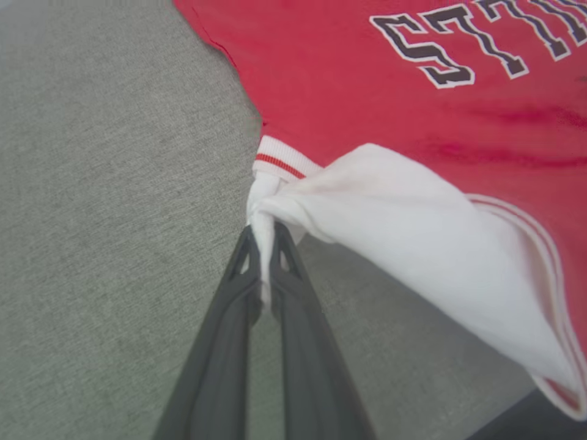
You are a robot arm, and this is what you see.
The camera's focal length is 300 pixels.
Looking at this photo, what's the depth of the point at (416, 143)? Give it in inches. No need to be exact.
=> 6
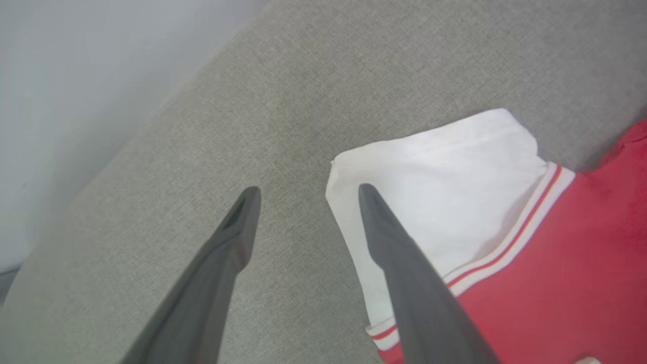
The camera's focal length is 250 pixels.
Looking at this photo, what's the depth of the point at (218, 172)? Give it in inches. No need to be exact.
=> 8
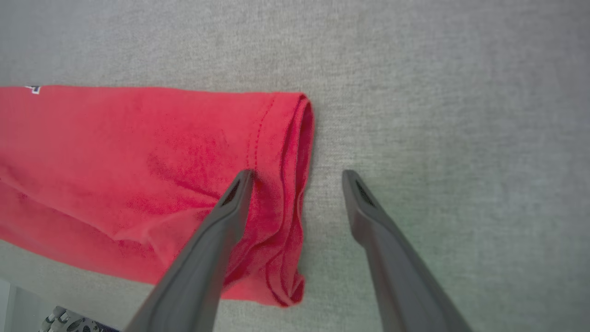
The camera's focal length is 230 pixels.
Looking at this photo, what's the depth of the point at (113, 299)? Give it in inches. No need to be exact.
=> 6
